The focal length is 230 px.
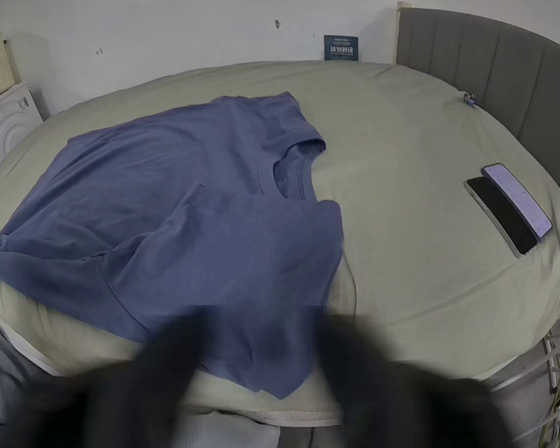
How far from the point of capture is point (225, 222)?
22.4 cm

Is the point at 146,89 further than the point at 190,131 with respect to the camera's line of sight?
Yes

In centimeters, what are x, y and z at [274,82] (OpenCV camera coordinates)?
(-0.7, -39.2, 55.9)

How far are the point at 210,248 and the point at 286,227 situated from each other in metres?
0.074

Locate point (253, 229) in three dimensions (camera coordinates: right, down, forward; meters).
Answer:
(-0.025, 0.005, 0.218)

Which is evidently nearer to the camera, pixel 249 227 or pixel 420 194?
pixel 249 227

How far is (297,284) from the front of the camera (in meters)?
0.170

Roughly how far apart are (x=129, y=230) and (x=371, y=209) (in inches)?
11.18

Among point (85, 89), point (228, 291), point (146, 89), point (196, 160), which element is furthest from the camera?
point (85, 89)

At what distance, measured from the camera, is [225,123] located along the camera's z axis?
381mm

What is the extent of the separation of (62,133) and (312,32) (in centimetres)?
116.8

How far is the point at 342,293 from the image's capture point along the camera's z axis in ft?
0.617

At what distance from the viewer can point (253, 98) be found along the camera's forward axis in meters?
0.430

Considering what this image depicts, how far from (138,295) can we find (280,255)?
13.4 cm

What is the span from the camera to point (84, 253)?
7.97 inches

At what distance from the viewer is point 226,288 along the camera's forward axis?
0.594 feet

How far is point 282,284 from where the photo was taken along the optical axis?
0.558 feet

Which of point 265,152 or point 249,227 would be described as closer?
point 249,227

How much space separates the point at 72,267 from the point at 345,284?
287 mm

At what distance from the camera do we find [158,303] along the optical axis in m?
0.173

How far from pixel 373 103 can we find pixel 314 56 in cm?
74.0

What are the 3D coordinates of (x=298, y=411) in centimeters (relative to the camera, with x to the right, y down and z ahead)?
(1.7, 13.5, 13.0)

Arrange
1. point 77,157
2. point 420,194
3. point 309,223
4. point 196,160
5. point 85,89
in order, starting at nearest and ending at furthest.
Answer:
point 309,223 < point 420,194 < point 196,160 < point 77,157 < point 85,89
